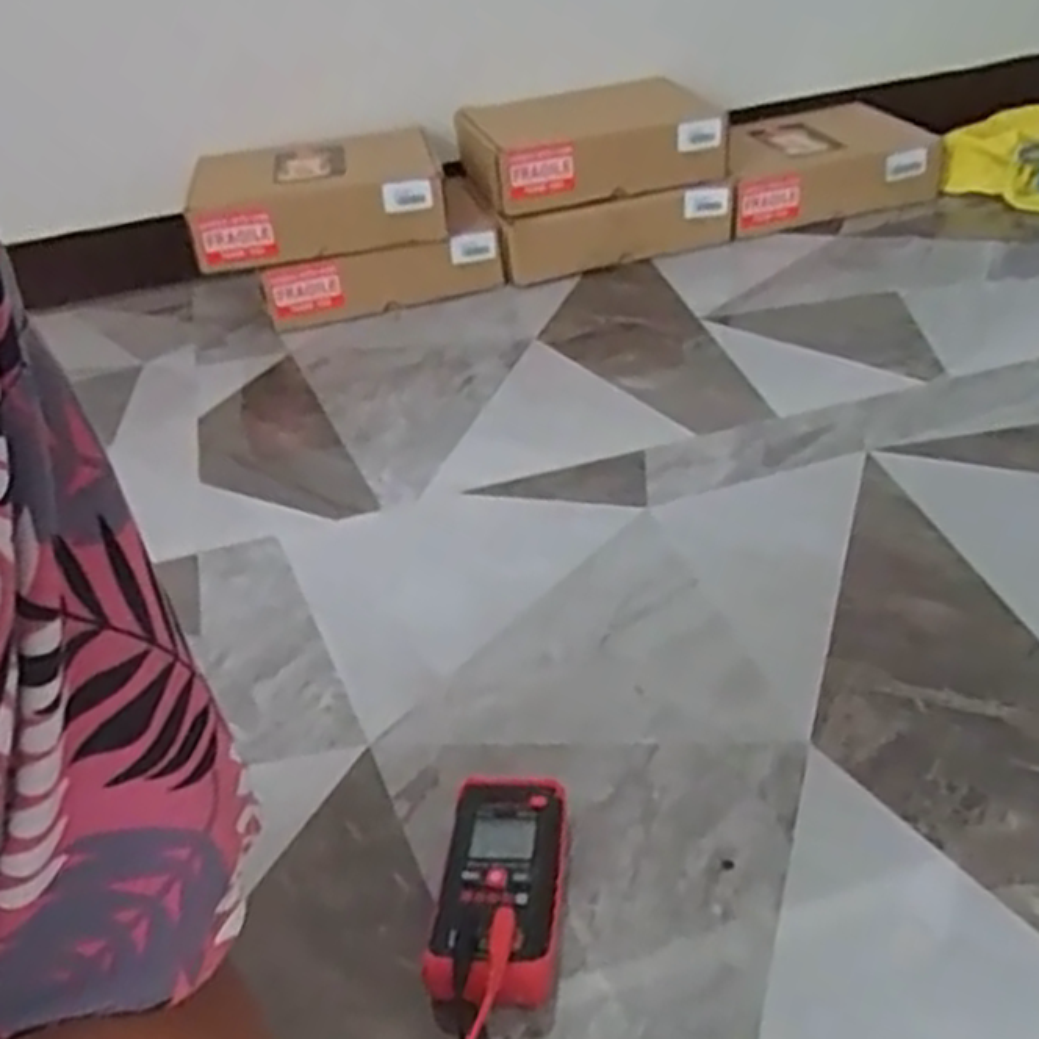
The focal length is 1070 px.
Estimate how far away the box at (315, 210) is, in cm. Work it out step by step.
Edge pixels: (184, 217), (440, 180)
True size ≈ 27.8 cm
Size in pixels = √((440 − 184)² + (217 − 180)²) = 259 px
Distance = focal length × true size / size in pixels = 1070 × 27.8 / 259 = 114.8 cm
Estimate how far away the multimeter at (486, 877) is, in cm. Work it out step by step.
Edge pixels: (500, 777), (477, 1012)
True size ≈ 11.8 cm
Size in pixels = √((500 − 477)² + (1012 − 777)²) = 236 px
Distance = focal length × true size / size in pixels = 1070 × 11.8 / 236 = 53.5 cm
